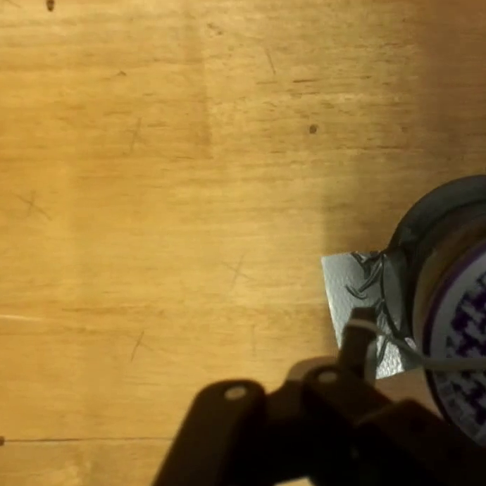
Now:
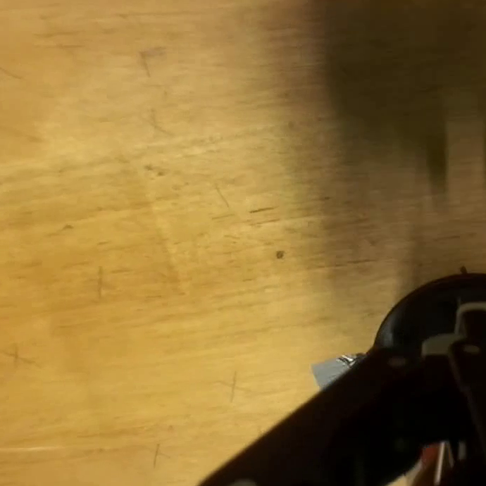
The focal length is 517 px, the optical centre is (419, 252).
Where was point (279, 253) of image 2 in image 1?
[313, 128]
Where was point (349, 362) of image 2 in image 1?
[361, 260]
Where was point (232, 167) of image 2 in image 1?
[286, 35]
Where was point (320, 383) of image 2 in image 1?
[327, 281]
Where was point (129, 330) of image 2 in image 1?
[149, 191]
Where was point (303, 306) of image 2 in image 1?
[325, 188]
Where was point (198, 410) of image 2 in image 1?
[194, 295]
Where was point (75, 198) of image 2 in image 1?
[136, 46]
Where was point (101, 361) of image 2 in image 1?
[111, 222]
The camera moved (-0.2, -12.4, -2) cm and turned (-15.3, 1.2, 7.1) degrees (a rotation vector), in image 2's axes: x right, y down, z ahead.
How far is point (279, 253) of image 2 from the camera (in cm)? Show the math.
Same point in image 1: (313, 128)
Lens distortion: small
Corrected for the turn = (313, 128) rotated by (15.3, -1.2, -7.1) degrees = (264, -16)
Parallax in y = -16 - 253 = -269 px
Pixels from centre = -16 - 252 = -268 px
Depth = (focal length * move down - pixels from centre * move ahead) / parallax = (517 * (-12.4) - (-268) * (-2)) / (-269) = (-6410.8 - 536) / (-269) = -6946.8 / (-269) = 25.8 cm
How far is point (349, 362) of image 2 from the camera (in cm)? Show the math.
Same point in image 1: (361, 260)
Lens distortion: small
Corrected for the turn = (361, 260) rotated by (15.3, -1.2, -7.1) degrees = (341, 128)
Parallax in y = 128 - 362 = -234 px
Pixels from centre = 128 - 252 = -124 px
Depth = (focal length * move down - pixels from centre * move ahead) / parallax = (517 * (-12.4) - (-124) * (-2)) / (-234) = (-6410.8 - 248) / (-234) = -6658.8 / (-234) = 28.5 cm
